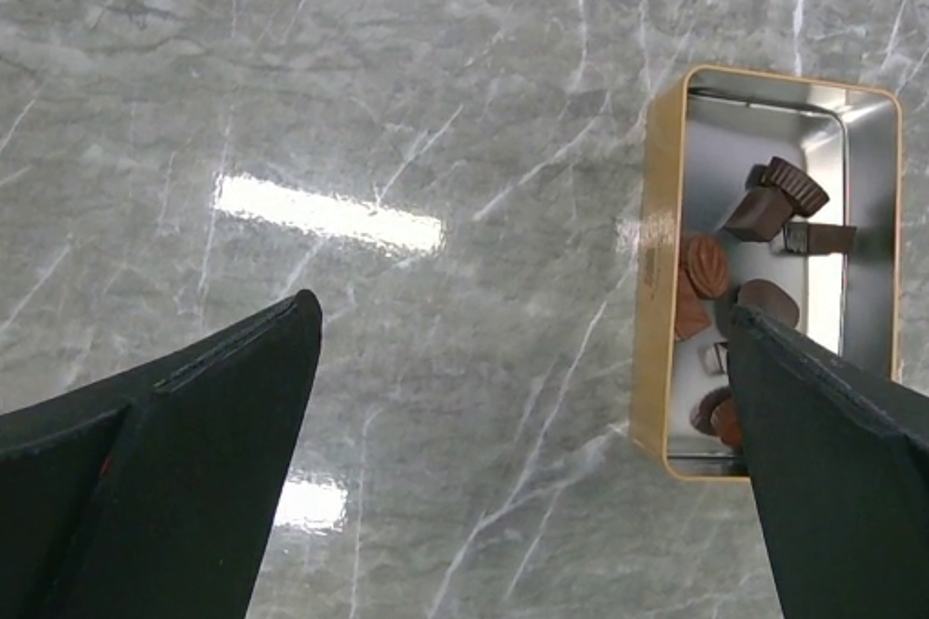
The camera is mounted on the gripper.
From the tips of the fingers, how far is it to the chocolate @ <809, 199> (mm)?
257 mm

